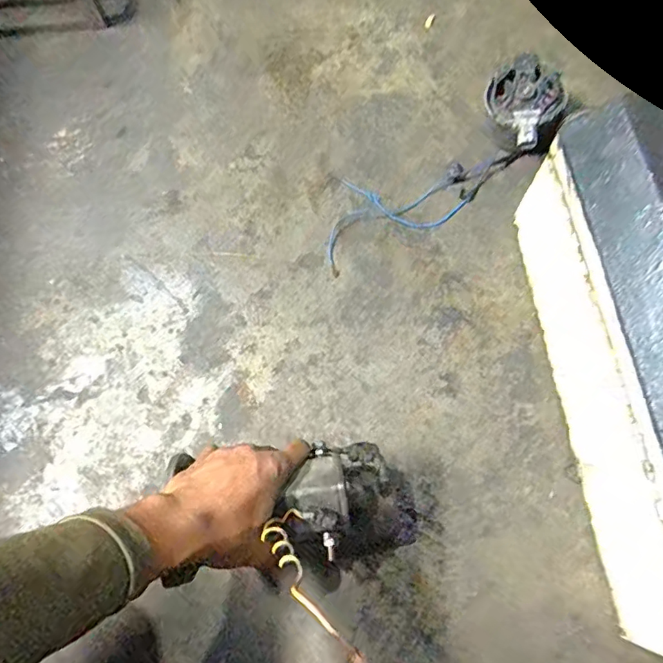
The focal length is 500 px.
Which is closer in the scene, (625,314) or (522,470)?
(625,314)

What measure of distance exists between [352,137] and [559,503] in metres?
0.539

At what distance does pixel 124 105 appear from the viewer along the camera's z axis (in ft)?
2.492

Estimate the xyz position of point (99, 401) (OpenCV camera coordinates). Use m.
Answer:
(-0.277, 0.083, 0.591)

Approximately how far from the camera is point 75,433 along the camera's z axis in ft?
1.898

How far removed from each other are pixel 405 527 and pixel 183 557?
0.921ft

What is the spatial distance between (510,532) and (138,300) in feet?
1.696

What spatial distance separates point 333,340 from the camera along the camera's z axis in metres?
0.607

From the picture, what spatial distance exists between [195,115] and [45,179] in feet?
0.759

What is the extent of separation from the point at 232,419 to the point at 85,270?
0.287 metres

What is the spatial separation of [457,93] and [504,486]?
1.859ft

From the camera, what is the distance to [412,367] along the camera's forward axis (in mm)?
591

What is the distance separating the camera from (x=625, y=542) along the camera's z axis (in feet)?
1.621

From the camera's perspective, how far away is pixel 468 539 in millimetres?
524

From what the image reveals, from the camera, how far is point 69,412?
0.589m

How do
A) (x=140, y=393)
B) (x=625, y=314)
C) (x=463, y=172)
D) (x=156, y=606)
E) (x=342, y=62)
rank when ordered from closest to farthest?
(x=625, y=314) → (x=156, y=606) → (x=140, y=393) → (x=463, y=172) → (x=342, y=62)

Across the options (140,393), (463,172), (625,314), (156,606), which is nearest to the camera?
(625,314)

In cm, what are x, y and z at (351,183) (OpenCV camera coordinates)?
(2.8, -20.3, 67.9)

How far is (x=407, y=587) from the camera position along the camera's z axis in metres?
0.508

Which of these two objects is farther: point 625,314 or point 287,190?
point 287,190

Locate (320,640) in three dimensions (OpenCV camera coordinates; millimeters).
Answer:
(-11, 309, 496)

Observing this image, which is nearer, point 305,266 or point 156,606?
point 156,606

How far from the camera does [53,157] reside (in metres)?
0.719
